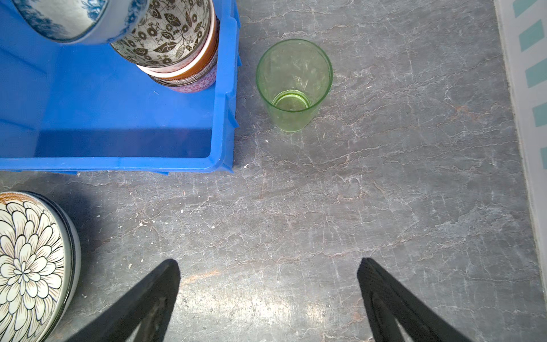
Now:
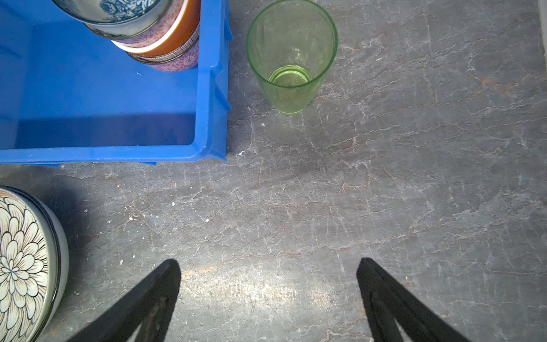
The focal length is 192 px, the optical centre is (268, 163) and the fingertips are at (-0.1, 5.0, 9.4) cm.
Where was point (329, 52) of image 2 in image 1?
[326, 82]
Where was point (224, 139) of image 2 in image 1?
[231, 153]
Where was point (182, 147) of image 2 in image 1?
[199, 160]
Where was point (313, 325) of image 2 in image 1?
[310, 328]
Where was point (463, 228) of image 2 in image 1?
[445, 238]
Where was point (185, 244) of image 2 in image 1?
[192, 249]
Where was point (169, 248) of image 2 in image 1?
[176, 253]
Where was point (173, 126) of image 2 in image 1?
[184, 140]
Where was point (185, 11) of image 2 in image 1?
[207, 46]
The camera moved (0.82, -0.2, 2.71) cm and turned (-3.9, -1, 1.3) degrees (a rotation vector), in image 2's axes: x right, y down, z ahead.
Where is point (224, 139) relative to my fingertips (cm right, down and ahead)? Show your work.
In image 1: (231, 153)
Lens distortion: small
With the camera's turn undone = (231, 153) rotated by (3.9, 1, -1.3) degrees = (234, 141)
Disparity in x = 234 - 224 = 10 px
Pixels from centre = 234 - 268 = -34 px
Depth = (focal length * move right - pixels from centre * move ahead) / disparity = (192 * 0.82 - (-34) * 2.71) / 10 = (157.44 - (-92.14)) / 10 = 249.58 / 10 = 25.0 cm
Right of the camera ≈ -5.8 cm
Down from the camera ≈ -2.9 cm
Offset = (right, down, depth) - fingertips = (-5.8, -2.9, 25.0) - (-0.1, 5.0, 9.4) = (-5.7, -7.9, 15.6) cm
Would closing now pinch that exact spot? no
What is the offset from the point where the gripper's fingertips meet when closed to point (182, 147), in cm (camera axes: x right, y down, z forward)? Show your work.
In image 1: (199, 160)
Lens distortion: small
With the camera's turn undone = (199, 160) rotated by (3.9, 1, -1.3) degrees = (202, 148)
Disparity in x = 202 - 182 = 20 px
Pixels from centre = 202 - 268 = -66 px
Depth = (focal length * move right - pixels from centre * move ahead) / disparity = (192 * 0.82 - (-66) * 2.71) / 20 = (157.44 - (-178.86)) / 20 = 336.3 / 20 = 16.8 cm
Right of the camera = (x - centre x) * depth / focal length = (182 - 268) * 16.8 / 192 = -7.5 cm
Down from the camera = (y - centre y) * depth / focal length = (147 - 163) * 16.8 / 192 = -1.4 cm
Offset = (right, down, depth) - fingertips = (-7.5, -1.4, 16.8) - (-0.1, 5.0, 9.4) = (-7.4, -6.4, 7.4) cm
Would closing now pinch that exact spot? no
